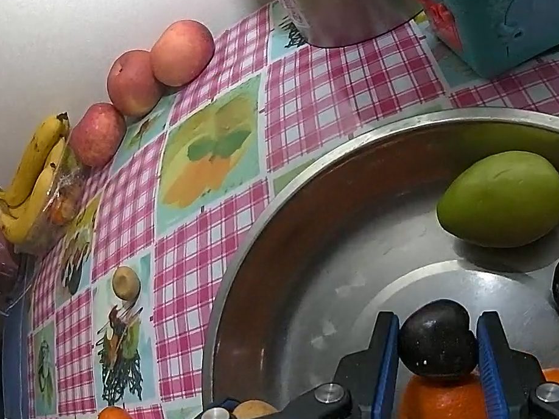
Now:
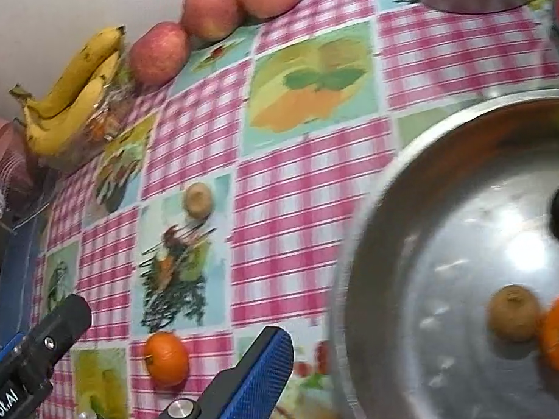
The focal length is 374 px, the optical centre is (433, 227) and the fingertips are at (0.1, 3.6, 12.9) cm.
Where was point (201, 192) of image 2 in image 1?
[124, 275]
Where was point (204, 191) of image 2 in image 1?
[128, 274]
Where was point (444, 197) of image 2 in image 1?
[317, 259]
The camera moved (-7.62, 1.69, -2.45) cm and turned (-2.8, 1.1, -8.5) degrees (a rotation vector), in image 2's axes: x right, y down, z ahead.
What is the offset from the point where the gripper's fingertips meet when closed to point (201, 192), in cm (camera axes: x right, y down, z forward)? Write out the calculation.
Match in image 1: (124, 275)
Lens distortion: too large to triangulate
Depth ~ 23.5 cm
Right of the camera ~ -17.0 cm
Down from the camera ~ -2.6 cm
Offset = (right, down, depth) - fingertips = (-17.0, -2.6, 23.5) - (0.1, 3.6, 12.9) = (-17.1, -6.2, 10.6) cm
Would closing now pinch that exact spot? no
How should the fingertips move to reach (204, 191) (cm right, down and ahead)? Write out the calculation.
Match in image 1: (128, 274)
Lens distortion: too large to triangulate
Depth ~ 23.8 cm
Right of the camera ~ -16.9 cm
Down from the camera ~ -2.7 cm
Offset = (right, down, depth) - fingertips = (-16.9, -2.7, 23.8) - (0.1, 3.6, 12.9) = (-17.0, -6.3, 10.9) cm
Would closing now pinch that exact spot? no
